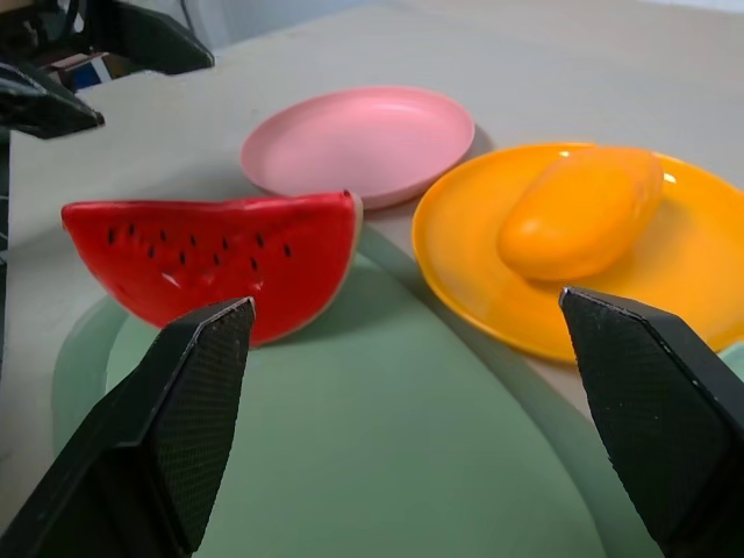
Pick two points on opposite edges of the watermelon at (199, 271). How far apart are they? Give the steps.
True size ≈ 12.2 cm
Endpoints: (94, 275), (348, 266)
Size in pixels = √((348 − 94)² + (275 − 266)²) = 254 px
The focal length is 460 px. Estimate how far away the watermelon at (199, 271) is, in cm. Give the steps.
Depth = focal length × true size / size in pixels = 460 × 12.2 / 254 = 22.1 cm
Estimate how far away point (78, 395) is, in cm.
24.4
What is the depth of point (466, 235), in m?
0.284
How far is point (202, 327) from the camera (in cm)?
7.6
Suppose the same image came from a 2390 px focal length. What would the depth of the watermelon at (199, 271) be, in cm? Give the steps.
Depth = focal length × true size / size in pixels = 2390 × 12.2 / 254 = 114.8 cm
